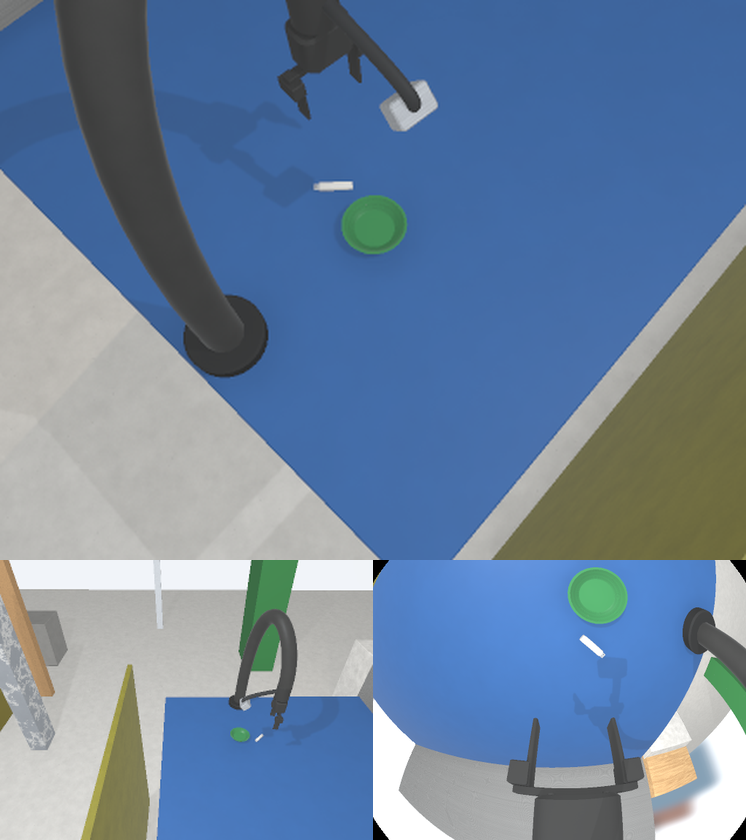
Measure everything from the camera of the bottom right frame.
How far away does the bowl located at column 597, row 595 sit from the point where this was shot in centimeters? Answer in a sentence.
Answer: That's 13.5 centimeters.
Camera distance of the plug located at column 592, row 646 in centimeters? Answer in a sentence.
Answer: That's 18.4 centimeters.
So which is further, the point at column 528, row 722 or the point at column 640, row 586? Tell me briefly.
Answer: The point at column 528, row 722, by depth.
What depth does the camera see the point at column 548, row 771 at in centimeters? Answer in a sentence.
Answer: The depth is 55.7 centimeters.
